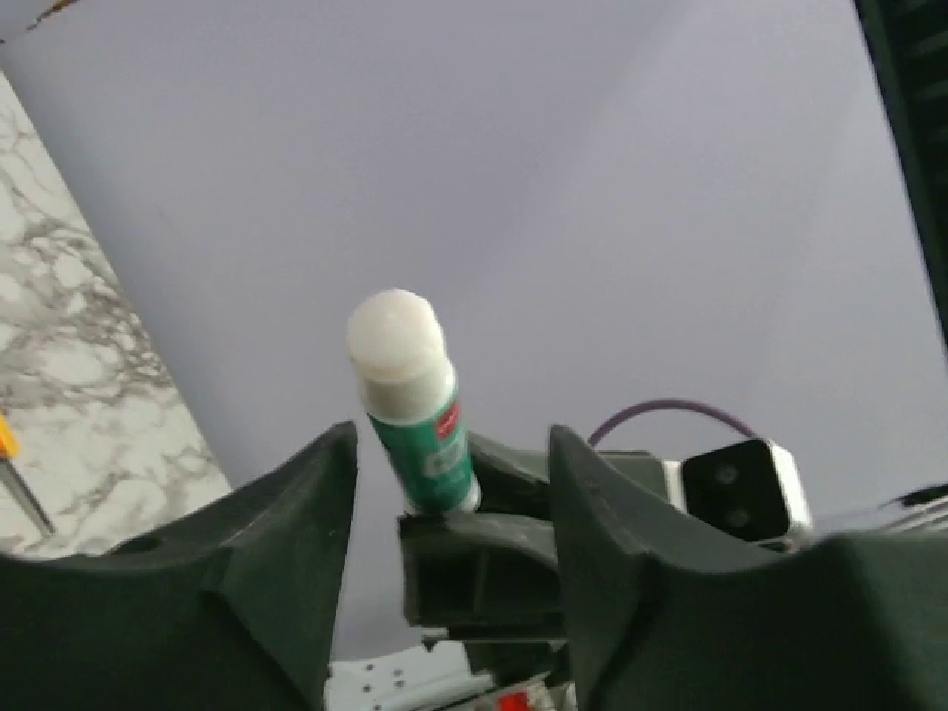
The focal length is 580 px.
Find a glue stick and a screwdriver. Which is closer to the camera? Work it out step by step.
Glue stick: pixel (396, 348), depth: about 9.9 cm
Screwdriver: pixel (11, 480), depth: about 48.3 cm
Depths: 9.9 < 48.3
Closer to the camera: glue stick
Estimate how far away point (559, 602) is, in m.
0.20
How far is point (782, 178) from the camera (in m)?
0.70
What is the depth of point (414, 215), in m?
0.74
